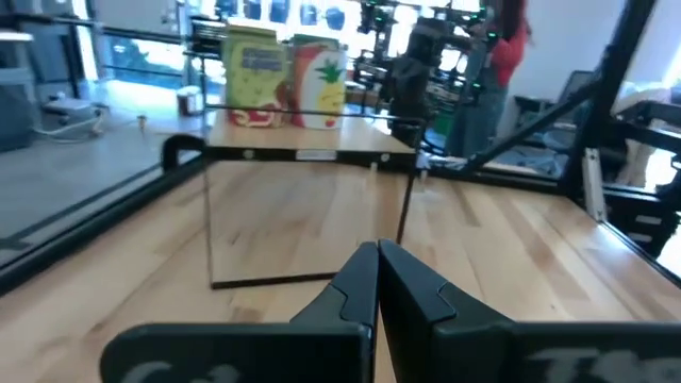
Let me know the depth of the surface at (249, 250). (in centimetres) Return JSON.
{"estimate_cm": 40.9}
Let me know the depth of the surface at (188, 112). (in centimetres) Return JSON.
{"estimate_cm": 394.3}
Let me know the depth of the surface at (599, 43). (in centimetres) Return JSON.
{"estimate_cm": 330.6}
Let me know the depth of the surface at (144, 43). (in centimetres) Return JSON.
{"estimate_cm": 388.4}
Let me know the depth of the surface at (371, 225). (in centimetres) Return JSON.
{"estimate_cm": 50.8}
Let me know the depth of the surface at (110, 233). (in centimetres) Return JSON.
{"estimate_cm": 40.4}
